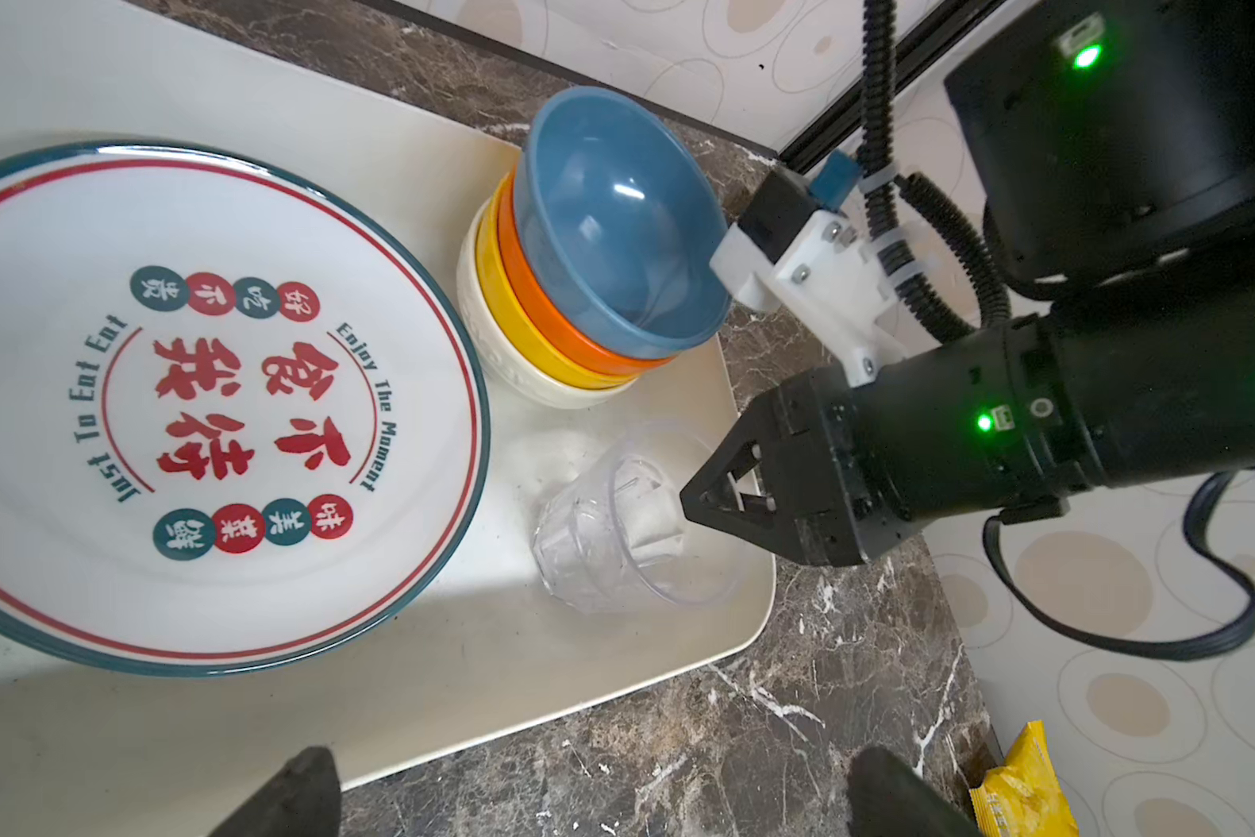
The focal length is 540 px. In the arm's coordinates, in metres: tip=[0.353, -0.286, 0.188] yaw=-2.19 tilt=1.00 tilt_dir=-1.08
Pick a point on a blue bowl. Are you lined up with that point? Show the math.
Blue bowl: at (619, 213)
Going straight down, the gripper lands at: (412, 756)
Offset right in the image ≈ 0.071 m
Offset up in the image ≈ 0.235 m
Image right, in the arm's axes = (cos(yaw), sin(yaw)) = (cos(-2.19), sin(-2.19)) = (-0.580, -0.814)
Image up, in the arm's axes = (-sin(yaw), cos(yaw)) = (0.814, -0.580)
Move = offset right × image right + offset up × image up = 0.071 × (-0.580, -0.814) + 0.235 × (0.814, -0.580) = (0.150, -0.194) m
New position = tip + move = (0.353, -0.286) + (0.150, -0.194) = (0.503, -0.480) m
Length of the move = √(0.150² + (-0.194)²) = 0.245 m
Lined up (within 0.02 m)? 0.245 ≥ 0.02, so no
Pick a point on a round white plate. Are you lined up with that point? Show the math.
Round white plate: at (164, 422)
Going straight down, the gripper lands at: (412, 756)
Offset right in the image ≈ -0.090 m
Offset up in the image ≈ 0.108 m
Image right, in the arm's axes = (cos(yaw), sin(yaw)) = (cos(-2.19), sin(-2.19)) = (-0.580, -0.814)
Image up, in the arm's axes = (-sin(yaw), cos(yaw)) = (0.814, -0.580)
Move = offset right × image right + offset up × image up = -0.090 × (-0.580, -0.814) + 0.108 × (0.814, -0.580) = (0.140, 0.011) m
New position = tip + move = (0.353, -0.286) + (0.140, 0.011) = (0.493, -0.275) m
Length of the move = √(0.140² + 0.011²) = 0.140 m
Lined up (within 0.02 m)? 0.140 ≥ 0.02, so no
